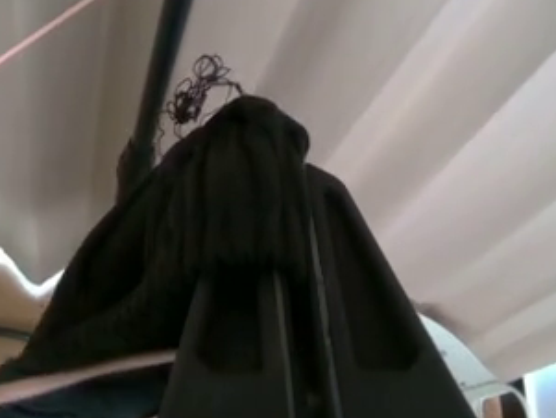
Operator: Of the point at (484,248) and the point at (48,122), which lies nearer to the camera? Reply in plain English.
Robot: In the depth comparison of the point at (484,248) and the point at (48,122), the closer one is the point at (48,122).
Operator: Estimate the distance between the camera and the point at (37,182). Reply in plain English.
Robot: The camera depth at the point at (37,182) is 91.8 centimetres.
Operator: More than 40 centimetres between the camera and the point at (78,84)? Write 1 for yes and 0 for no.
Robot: 1
